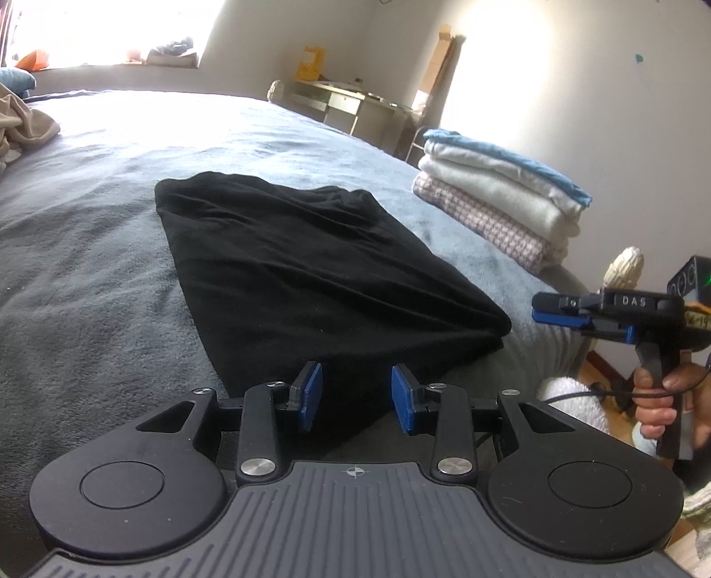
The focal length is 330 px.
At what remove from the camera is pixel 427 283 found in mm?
283

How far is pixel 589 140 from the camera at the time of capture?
124.2 centimetres

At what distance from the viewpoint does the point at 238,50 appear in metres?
1.676

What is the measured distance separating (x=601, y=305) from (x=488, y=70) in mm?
1942

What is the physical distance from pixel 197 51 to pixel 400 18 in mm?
1460

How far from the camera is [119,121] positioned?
539 millimetres

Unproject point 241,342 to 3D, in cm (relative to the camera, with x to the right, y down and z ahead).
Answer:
(-6.5, 2.7, 18.0)

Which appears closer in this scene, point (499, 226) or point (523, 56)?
point (499, 226)

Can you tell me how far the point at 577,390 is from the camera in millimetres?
287

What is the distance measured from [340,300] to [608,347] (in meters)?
1.838

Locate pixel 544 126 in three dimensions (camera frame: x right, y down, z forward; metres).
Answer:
(0.983, -0.880, 1.391)

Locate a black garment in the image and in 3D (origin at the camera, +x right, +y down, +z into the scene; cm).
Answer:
(311, 276), at (-3.2, -1.2, 23.1)

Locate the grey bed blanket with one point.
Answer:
(89, 267)

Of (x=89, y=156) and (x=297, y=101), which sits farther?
(x=297, y=101)

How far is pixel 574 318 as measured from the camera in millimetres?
245

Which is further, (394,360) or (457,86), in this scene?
(457,86)

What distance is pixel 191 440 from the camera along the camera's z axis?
6.5cm

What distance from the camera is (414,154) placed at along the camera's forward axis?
1.875 metres

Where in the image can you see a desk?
(347, 107)

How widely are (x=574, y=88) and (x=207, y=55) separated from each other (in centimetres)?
218.1
